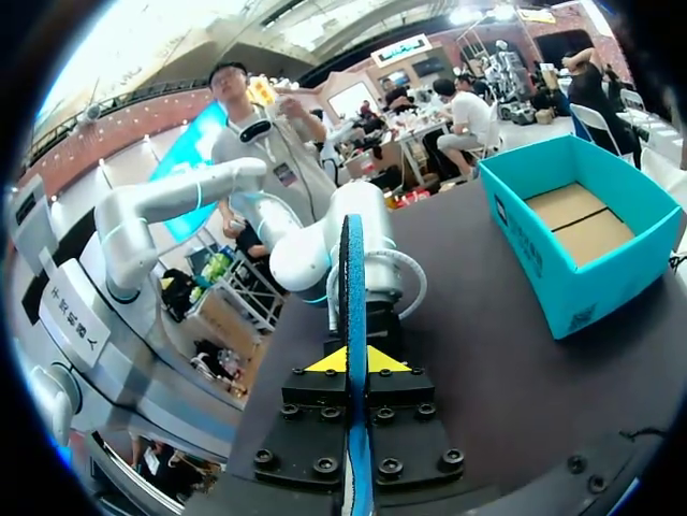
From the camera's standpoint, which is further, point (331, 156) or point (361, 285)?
point (331, 156)

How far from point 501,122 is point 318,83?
5476 millimetres

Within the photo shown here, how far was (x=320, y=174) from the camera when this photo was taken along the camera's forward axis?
948mm

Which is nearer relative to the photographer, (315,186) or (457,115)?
(315,186)

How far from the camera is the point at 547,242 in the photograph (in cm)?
19.6

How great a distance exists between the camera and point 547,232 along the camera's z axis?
0.194 m

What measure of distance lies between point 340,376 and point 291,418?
27 millimetres

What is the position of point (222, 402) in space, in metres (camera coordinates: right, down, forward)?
(-0.527, 0.532, 0.634)

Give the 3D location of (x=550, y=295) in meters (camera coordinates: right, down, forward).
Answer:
(0.258, 0.041, 0.223)

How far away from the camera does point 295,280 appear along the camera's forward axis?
341 mm

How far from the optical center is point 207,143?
1111 mm

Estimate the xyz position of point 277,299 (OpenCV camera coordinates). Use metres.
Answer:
(-0.856, 0.364, 2.243)

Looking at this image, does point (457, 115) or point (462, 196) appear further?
point (457, 115)

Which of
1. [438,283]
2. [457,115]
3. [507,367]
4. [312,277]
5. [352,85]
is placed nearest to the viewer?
[507,367]

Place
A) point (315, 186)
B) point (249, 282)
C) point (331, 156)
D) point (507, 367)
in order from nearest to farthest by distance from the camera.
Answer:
point (507, 367) < point (315, 186) < point (249, 282) < point (331, 156)

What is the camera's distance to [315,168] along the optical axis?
934mm

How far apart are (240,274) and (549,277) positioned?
2.205 metres

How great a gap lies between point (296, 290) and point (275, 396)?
0.272 metres

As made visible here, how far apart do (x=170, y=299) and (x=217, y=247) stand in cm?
73.5

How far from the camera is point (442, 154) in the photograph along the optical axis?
2.105 m

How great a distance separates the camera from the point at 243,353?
1.844 m

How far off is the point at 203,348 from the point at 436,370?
2.335 metres

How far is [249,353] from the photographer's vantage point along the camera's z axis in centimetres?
189.7
